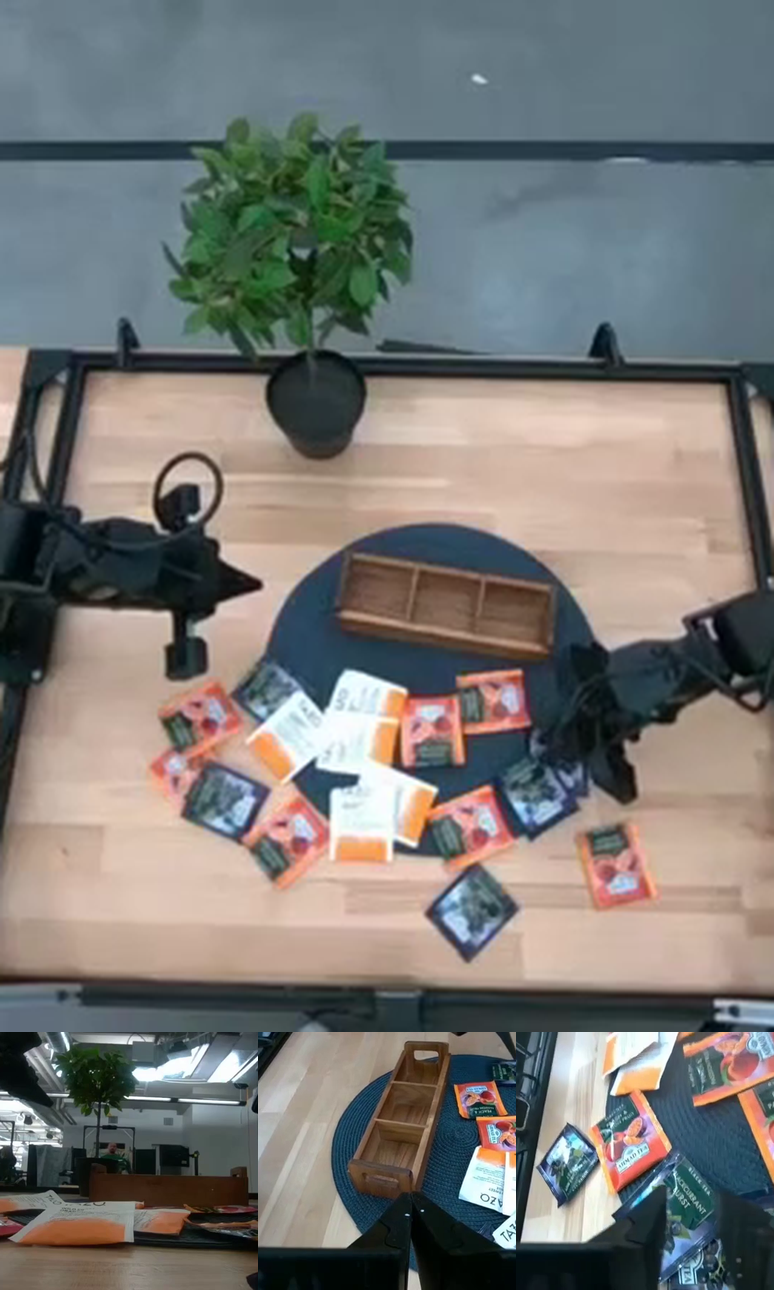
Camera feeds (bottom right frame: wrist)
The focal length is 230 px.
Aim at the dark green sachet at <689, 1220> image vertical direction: down
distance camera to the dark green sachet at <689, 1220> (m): 0.150
